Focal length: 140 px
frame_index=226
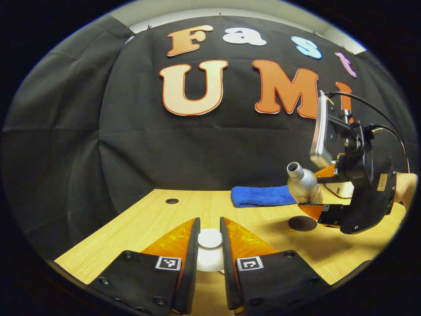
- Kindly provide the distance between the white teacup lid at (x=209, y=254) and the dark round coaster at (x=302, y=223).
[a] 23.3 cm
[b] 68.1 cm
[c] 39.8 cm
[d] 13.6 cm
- [c] 39.8 cm
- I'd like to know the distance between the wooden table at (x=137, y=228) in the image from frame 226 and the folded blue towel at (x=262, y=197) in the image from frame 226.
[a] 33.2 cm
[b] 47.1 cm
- [b] 47.1 cm
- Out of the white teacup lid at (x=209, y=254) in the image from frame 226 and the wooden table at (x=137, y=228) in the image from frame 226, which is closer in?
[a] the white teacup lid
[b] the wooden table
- [a] the white teacup lid
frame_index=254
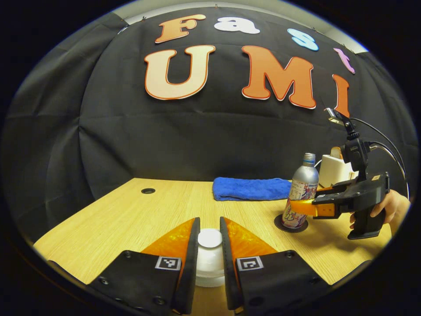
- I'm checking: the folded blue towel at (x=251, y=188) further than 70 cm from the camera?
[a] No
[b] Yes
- [a] No
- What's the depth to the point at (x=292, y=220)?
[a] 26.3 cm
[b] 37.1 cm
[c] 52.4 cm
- [a] 26.3 cm
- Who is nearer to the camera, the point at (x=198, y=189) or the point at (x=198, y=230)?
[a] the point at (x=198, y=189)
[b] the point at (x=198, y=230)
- [b] the point at (x=198, y=230)
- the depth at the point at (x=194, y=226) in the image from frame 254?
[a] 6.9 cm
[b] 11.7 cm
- [b] 11.7 cm
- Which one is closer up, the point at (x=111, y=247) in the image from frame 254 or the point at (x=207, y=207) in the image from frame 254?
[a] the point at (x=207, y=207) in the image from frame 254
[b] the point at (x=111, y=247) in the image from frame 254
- [b] the point at (x=111, y=247) in the image from frame 254
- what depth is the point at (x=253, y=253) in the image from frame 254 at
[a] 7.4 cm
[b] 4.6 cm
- [a] 7.4 cm
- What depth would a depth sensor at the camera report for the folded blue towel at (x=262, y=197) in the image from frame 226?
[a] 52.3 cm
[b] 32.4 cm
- [a] 52.3 cm
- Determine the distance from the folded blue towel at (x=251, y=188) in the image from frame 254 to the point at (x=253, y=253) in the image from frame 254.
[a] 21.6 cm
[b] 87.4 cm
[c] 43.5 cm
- [c] 43.5 cm
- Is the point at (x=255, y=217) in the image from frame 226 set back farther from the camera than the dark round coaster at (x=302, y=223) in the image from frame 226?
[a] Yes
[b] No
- [a] Yes
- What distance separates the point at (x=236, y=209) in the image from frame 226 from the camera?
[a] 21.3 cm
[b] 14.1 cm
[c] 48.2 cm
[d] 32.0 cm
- [c] 48.2 cm
